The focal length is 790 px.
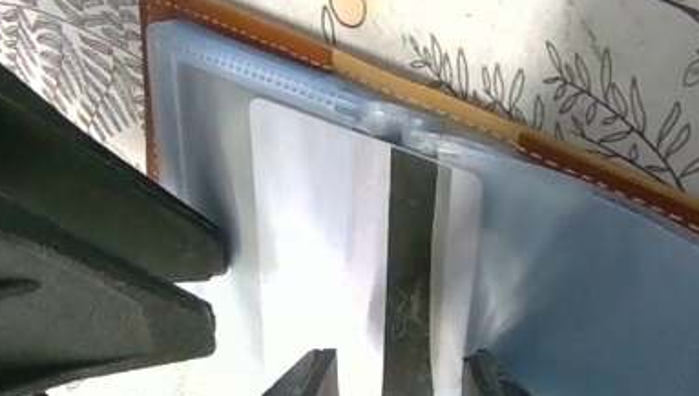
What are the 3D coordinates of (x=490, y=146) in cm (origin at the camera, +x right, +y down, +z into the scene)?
(2.4, -0.8, 13.1)

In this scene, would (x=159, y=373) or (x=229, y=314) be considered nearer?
(x=229, y=314)

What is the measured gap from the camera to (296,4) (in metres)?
0.160

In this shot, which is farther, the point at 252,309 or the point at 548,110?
the point at 252,309

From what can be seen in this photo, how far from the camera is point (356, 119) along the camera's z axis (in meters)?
0.147

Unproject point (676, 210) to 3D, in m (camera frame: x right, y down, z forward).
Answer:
(0.048, 0.002, 0.113)

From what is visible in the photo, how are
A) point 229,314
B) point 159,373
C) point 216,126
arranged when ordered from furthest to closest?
1. point 159,373
2. point 229,314
3. point 216,126

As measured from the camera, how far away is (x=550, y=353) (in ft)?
0.430

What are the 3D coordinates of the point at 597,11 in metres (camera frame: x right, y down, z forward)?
(0.036, -0.027, 0.116)

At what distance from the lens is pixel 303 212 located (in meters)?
0.163

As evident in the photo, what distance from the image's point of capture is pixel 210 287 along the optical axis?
200 mm

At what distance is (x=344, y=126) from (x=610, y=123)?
0.049 m

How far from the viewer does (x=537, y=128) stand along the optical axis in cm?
12.9

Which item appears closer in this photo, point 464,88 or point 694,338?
point 694,338

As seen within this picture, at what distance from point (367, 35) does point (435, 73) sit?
0.054 feet

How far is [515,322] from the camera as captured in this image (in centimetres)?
13.5

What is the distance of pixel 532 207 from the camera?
0.126 meters

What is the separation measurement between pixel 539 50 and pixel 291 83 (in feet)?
0.169

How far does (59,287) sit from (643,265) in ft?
0.340

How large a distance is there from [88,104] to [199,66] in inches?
3.04

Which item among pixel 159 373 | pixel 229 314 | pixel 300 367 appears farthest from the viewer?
pixel 159 373

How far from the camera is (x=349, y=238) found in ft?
0.515

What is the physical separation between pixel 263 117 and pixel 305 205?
19mm
